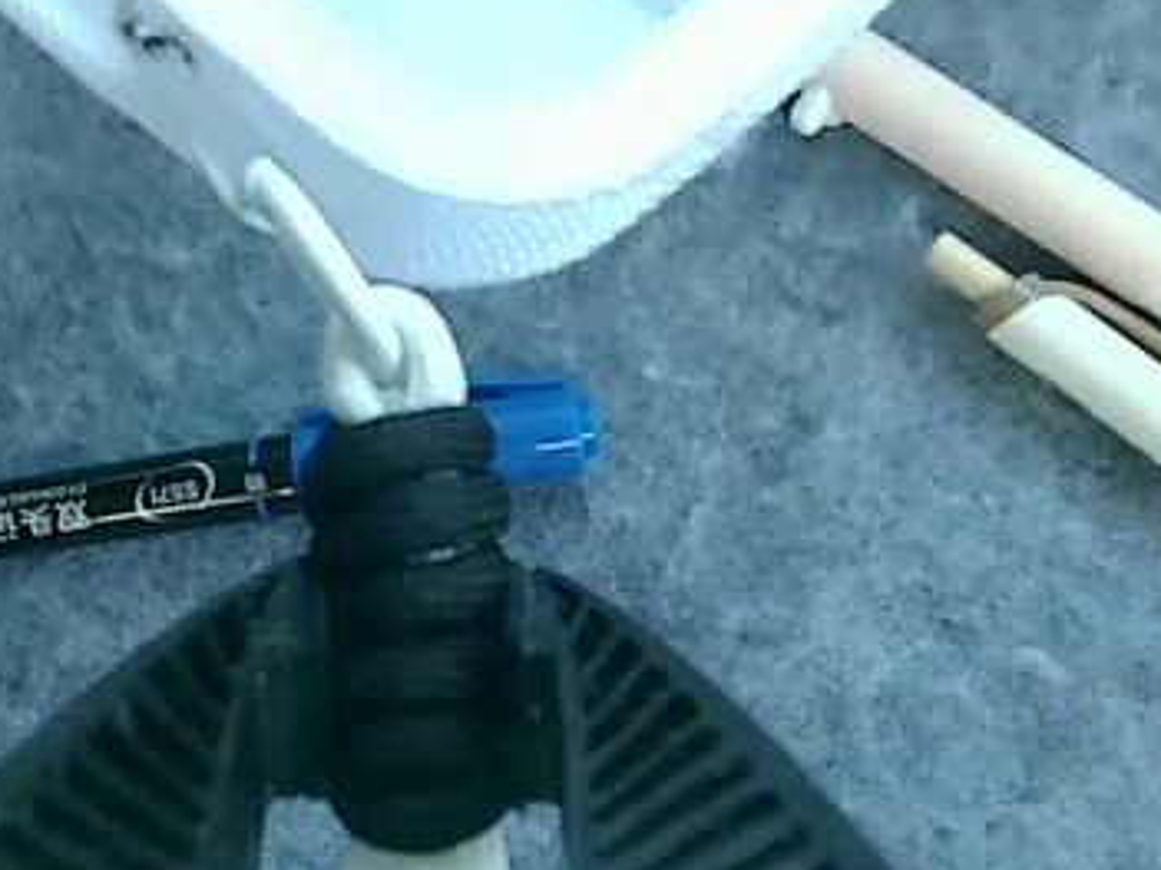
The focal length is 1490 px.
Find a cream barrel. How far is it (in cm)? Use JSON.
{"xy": [1036, 196], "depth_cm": 19.6}
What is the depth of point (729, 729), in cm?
10.4
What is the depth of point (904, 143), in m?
0.200
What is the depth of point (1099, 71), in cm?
20.8
